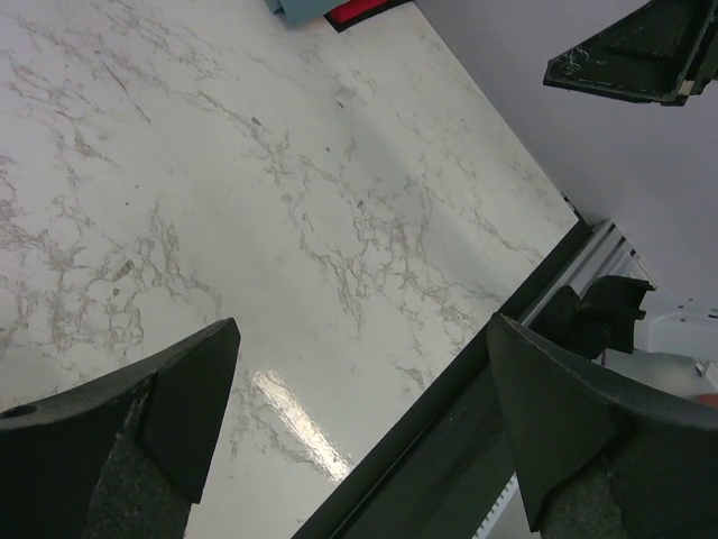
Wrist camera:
nearest to cam (the spot at pixel (324, 293)|the spot at pixel (669, 429)) ... spot at pixel (669, 429)
distance to the spot at pixel (58, 384) minus distance to the spot at pixel (120, 503) (cm) ... 29
nearest to cam (the spot at pixel (136, 281)|the spot at pixel (603, 179)) ... spot at pixel (136, 281)
